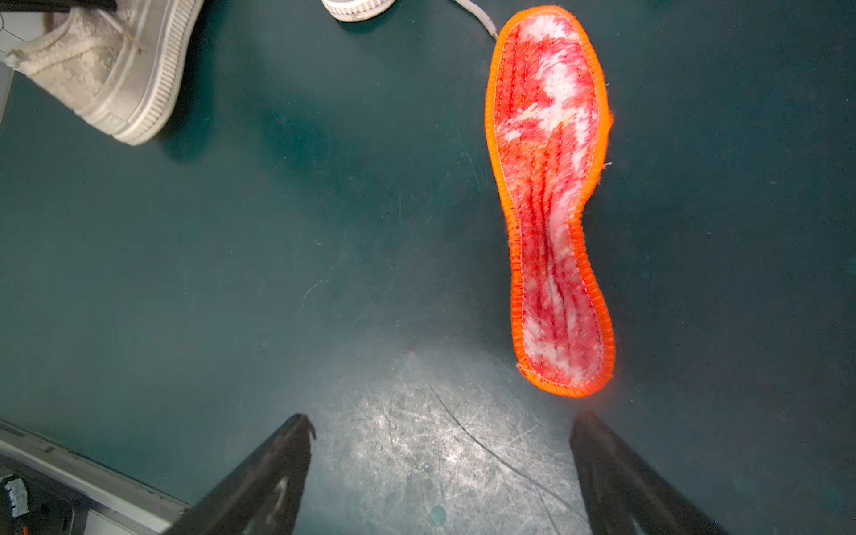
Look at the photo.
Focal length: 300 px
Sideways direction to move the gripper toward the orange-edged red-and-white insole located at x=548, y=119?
right
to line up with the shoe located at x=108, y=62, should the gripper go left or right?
left
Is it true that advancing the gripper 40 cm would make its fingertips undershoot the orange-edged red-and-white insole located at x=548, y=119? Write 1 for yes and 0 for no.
0
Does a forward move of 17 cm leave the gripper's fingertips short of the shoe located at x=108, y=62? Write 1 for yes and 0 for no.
1
